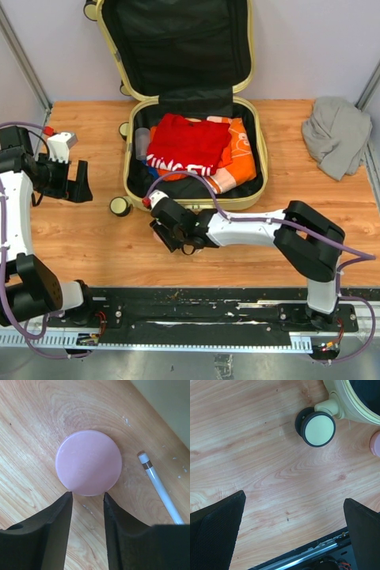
the cream-and-black wheel located at (x=318, y=428) left-right relation to gripper: right
camera depth of the cream-and-black wheel located at (x=318, y=428) (centimeters): 25.7
